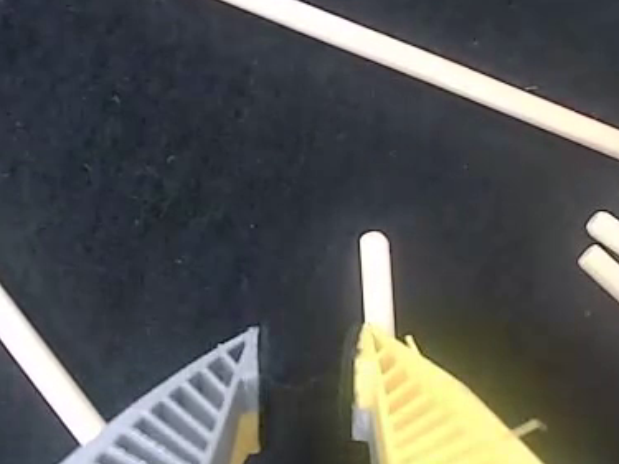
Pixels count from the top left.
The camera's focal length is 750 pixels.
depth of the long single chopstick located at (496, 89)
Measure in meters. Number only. 0.158
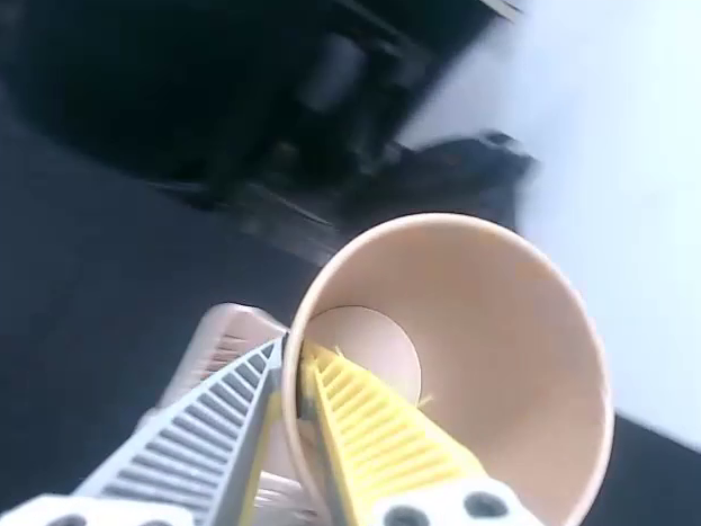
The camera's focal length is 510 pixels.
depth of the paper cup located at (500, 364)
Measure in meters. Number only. 0.168
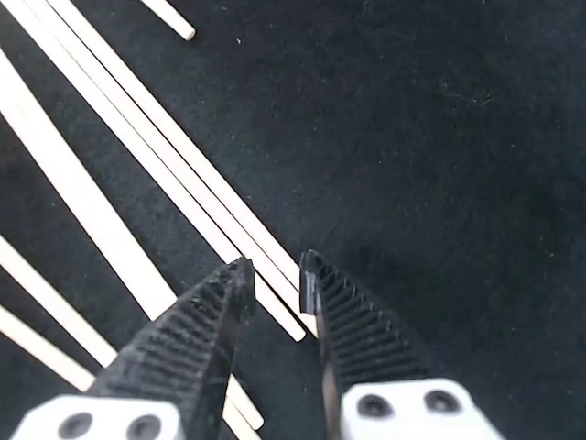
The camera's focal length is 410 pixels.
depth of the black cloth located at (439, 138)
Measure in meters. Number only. 0.153
